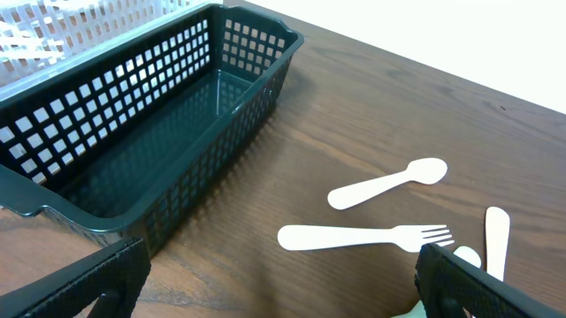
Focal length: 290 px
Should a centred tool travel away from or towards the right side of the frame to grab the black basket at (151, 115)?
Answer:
Away from.
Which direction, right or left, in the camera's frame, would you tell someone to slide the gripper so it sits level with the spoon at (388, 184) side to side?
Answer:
Right.
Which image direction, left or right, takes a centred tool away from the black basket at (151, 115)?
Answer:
Right.
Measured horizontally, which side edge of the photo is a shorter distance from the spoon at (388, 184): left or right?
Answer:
Right.
